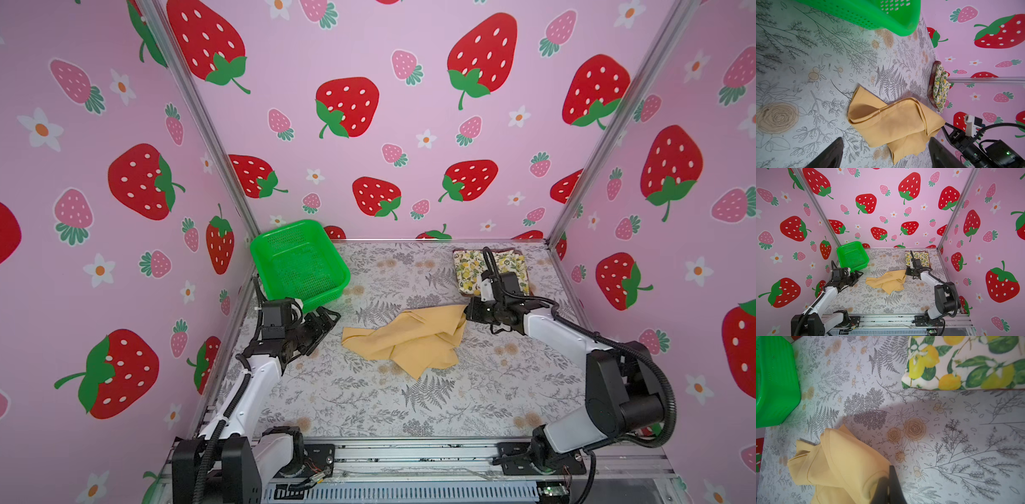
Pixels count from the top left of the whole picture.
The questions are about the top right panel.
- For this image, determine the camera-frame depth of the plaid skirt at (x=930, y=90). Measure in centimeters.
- The depth is 50.5 cm.
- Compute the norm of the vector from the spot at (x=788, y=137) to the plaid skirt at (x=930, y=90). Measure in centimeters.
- I'd say 53.1 cm.
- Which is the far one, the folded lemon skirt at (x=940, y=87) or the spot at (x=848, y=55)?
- The folded lemon skirt at (x=940, y=87) is farther.
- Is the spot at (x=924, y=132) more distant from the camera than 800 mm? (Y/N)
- N
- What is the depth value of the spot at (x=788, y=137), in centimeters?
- 13.1 cm.
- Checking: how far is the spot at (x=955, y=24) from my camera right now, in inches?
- Looks like 17.4 in.
